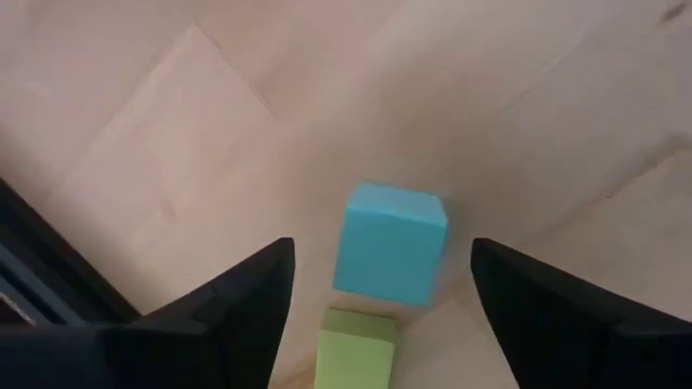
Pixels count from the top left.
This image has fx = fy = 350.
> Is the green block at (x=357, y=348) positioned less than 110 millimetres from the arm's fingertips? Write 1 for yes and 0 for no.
1
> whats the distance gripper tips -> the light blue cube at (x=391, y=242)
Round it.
The light blue cube at (x=391, y=242) is 1 centimetre away.
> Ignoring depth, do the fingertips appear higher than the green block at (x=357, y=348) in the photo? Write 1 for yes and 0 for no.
1.
